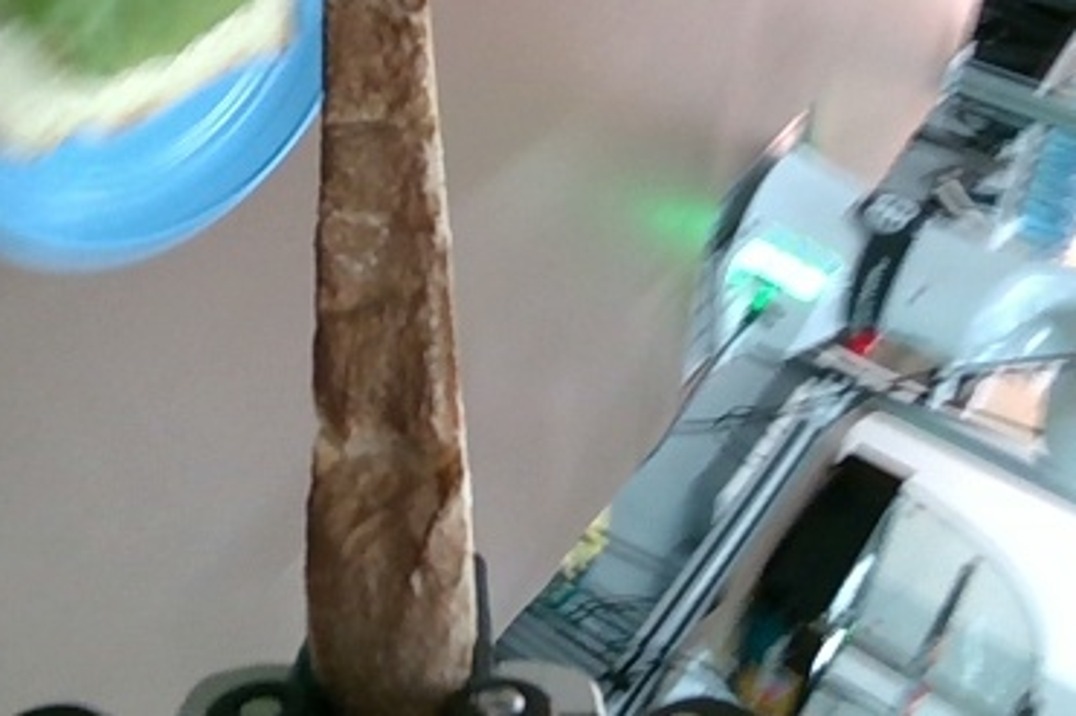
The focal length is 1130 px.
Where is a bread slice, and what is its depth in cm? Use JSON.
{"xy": [392, 601], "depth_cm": 12.1}
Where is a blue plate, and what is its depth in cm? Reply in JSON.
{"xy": [97, 204], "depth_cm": 40.0}
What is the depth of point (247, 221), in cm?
49.0
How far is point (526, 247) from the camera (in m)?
0.724
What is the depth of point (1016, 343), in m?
0.960
